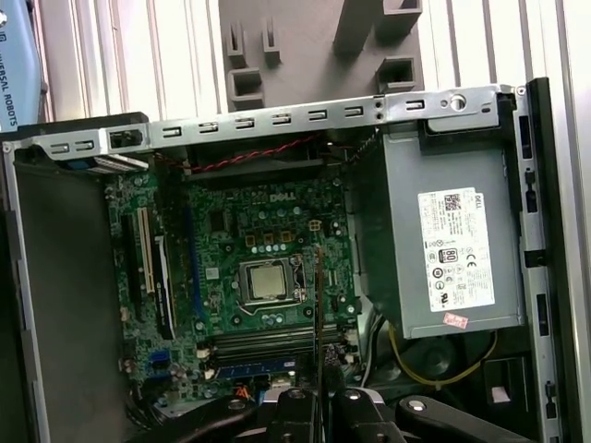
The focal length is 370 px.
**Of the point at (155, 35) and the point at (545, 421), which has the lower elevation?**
point at (155, 35)

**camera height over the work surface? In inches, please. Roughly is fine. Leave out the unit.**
15

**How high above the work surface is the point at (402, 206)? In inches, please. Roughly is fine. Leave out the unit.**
6

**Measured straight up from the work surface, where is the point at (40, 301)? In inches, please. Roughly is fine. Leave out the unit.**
5

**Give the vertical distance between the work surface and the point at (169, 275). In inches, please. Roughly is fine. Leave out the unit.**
3

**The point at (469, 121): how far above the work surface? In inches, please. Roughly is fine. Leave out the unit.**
7

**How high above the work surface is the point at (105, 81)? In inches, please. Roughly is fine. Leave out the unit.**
0

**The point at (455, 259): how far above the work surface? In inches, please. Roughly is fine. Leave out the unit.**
6

